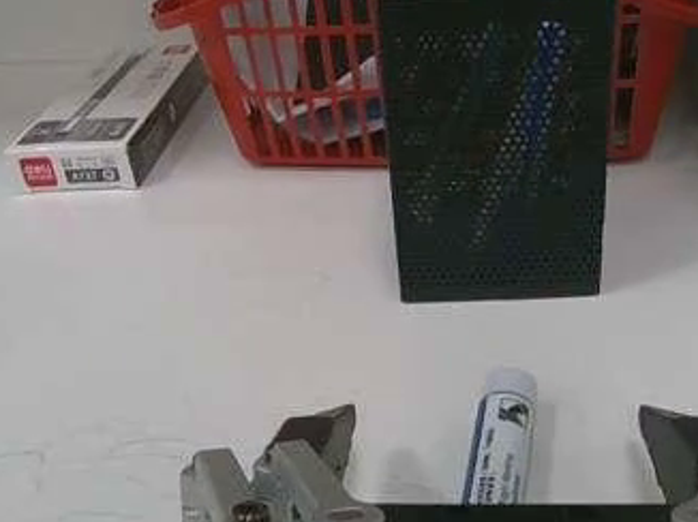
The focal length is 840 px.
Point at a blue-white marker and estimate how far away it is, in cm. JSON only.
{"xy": [495, 437], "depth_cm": 22.1}
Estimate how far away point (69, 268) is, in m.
0.329
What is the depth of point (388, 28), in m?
0.249
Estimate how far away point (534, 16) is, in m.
0.249
